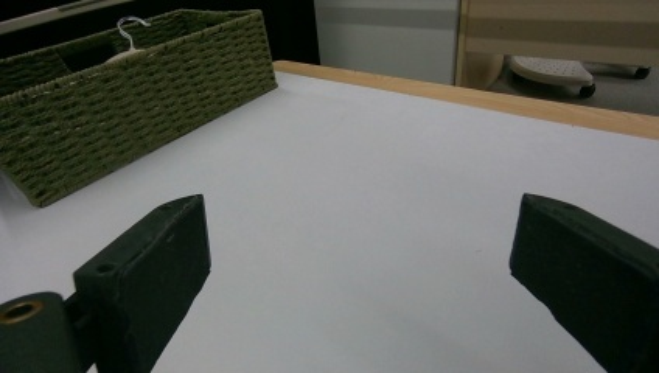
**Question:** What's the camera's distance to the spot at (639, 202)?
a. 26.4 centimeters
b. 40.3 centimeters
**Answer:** a.

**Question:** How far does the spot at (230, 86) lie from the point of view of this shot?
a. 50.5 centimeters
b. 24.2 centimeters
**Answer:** a.

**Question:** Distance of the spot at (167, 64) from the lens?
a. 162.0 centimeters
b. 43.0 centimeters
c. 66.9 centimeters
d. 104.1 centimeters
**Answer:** b.

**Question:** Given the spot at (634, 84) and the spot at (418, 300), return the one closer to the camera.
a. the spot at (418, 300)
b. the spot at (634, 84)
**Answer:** a.

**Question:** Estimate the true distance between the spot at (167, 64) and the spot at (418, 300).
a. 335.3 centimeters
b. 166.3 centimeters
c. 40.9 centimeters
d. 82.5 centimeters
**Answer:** c.

